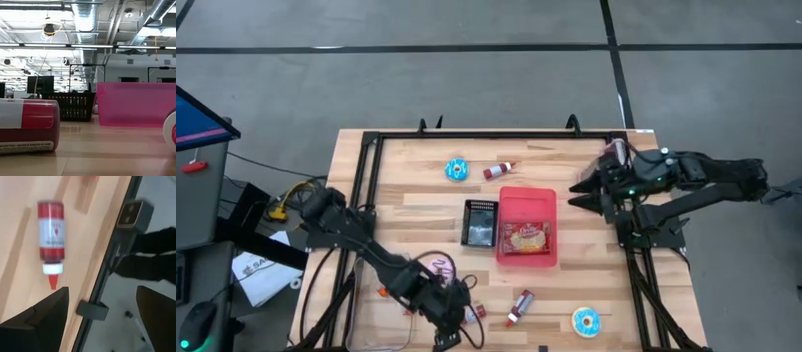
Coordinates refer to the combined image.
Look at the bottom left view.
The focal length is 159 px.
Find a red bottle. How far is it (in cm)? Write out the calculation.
Location: (51, 229)
Edge pixels: (39, 245), (64, 244)
Apparent size = √((64 - 39)² + (245 - 244)²) = 25 px
True size ≈ 3.4 cm
Distance from the camera = focal length · true size / apparent size = 159 · 3.4 / 25 = 21.6 cm
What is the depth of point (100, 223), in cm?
26.9
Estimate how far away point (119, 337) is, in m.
1.483
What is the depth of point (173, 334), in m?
0.068
